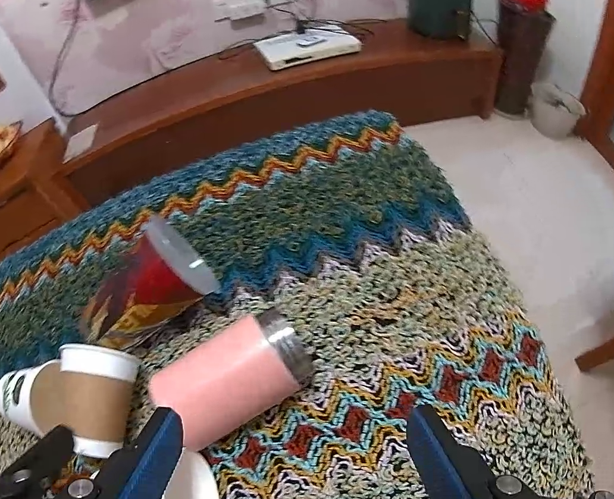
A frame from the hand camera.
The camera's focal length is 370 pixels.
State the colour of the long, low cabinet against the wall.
Reddish brown

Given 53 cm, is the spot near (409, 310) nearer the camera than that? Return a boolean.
True

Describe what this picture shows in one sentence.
A gripper reaches over a zigzag-patterned woven cover holding paper cups, a pink bottle with a metallic end and a red container, with a low wooden cabinet behind.

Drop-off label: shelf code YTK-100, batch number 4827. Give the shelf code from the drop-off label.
The shelf code is YTK-100.

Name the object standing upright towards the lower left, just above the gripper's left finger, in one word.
Cup

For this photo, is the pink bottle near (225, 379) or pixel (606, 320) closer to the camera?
pink bottle near (225, 379)

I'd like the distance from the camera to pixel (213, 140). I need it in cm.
122.7

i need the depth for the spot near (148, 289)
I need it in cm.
26.3

